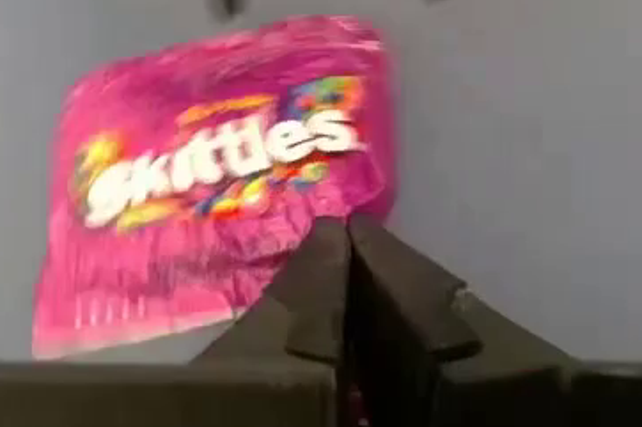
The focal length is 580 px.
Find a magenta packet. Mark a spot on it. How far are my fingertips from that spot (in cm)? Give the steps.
Where the fingertips would meet: pixel (344, 254), depth ~ 11.0 cm
Magenta packet: pixel (226, 133), depth ~ 12.0 cm
Ahead = object depth - fingertip depth = 12.0 - 11.0 = 1.0 cm
Right of the fingertips ~ -2.4 cm
Down from the fingertips ~ -2.3 cm
Straight-line distance = sqrt(ahead**2 + right**2 + down**2) = sqrt(1.0**2 + (-2.4)**2 + (-2.3)**2) = 3.5 cm
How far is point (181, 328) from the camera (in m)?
0.10
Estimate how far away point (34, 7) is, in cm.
16.3
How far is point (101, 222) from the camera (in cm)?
11.6
